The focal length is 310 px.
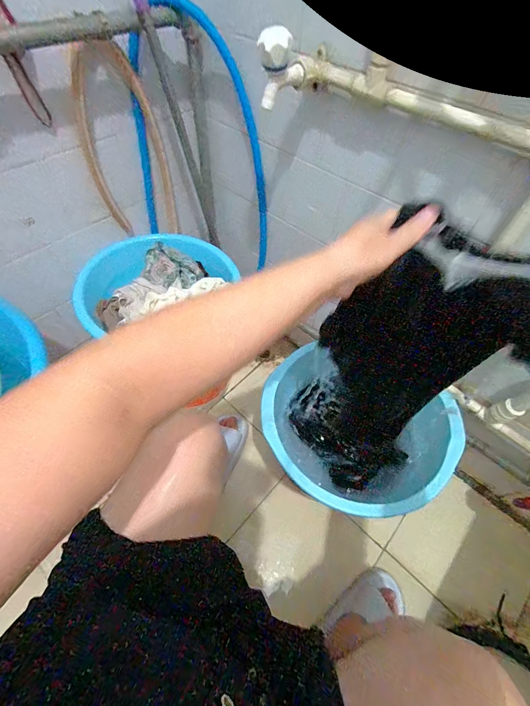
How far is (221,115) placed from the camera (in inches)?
28.15

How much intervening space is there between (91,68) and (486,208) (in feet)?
2.29

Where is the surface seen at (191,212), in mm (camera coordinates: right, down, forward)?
(-207, -393, 855)

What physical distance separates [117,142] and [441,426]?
87.0 cm

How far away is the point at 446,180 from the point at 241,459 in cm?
78.7

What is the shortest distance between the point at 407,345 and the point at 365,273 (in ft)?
0.50

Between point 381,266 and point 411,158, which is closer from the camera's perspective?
point 381,266

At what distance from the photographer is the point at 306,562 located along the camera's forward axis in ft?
2.48

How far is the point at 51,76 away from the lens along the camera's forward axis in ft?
1.66

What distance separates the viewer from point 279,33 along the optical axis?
1.301ft

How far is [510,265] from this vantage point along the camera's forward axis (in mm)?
268

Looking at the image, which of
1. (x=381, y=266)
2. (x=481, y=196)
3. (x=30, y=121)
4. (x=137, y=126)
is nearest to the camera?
(x=381, y=266)

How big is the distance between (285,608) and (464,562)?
46.3 centimetres

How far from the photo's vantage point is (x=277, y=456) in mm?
550

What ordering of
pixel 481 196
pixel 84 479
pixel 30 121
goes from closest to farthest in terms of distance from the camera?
1. pixel 84 479
2. pixel 481 196
3. pixel 30 121

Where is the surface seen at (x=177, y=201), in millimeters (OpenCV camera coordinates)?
(-234, -405, 817)

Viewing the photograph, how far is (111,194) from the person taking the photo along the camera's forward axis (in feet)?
2.33

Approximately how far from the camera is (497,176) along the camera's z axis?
42.7 centimetres

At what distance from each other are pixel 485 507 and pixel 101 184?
1247 millimetres

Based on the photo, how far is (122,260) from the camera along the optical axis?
27.62 inches

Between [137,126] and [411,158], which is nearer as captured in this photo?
[411,158]

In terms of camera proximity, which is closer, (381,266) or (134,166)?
(381,266)

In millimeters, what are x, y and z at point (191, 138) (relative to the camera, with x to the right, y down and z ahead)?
(-174, -509, 724)
